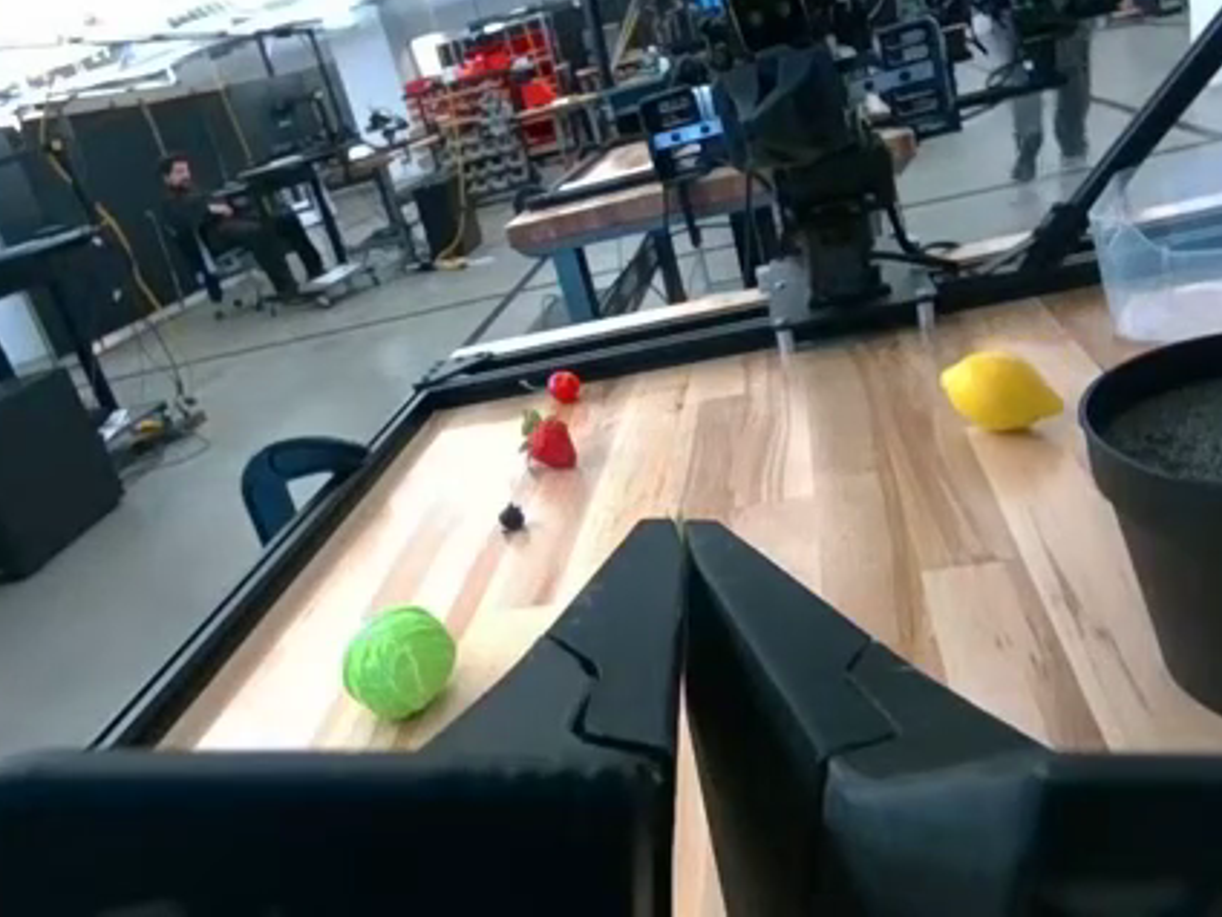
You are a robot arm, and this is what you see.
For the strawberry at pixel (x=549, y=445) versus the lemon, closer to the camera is the lemon.
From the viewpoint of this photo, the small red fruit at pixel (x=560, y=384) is seventy-three centimetres away.
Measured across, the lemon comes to four centimetres.
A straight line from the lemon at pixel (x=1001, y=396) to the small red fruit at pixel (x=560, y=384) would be thirty-three centimetres long.
